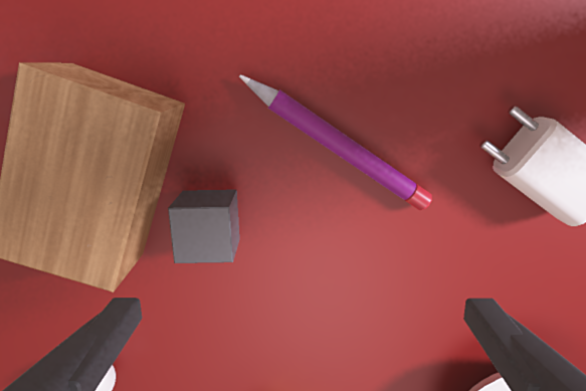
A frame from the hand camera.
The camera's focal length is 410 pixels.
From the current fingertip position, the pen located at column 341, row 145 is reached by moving 18 millimeters to the right, 37 millimeters up and 77 millimeters forward.
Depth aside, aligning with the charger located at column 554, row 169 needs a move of 112 millimeters to the right and 28 millimeters up.
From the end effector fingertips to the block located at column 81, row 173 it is 102 millimeters.
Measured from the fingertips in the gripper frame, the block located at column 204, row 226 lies 43 millimeters to the left, 4 millimeters up and 59 millimeters forward.
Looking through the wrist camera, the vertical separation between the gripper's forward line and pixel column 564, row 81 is 65 millimeters up.
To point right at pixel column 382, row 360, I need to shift 47 millimeters to the right and 90 millimeters down.
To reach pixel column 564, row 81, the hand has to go right.
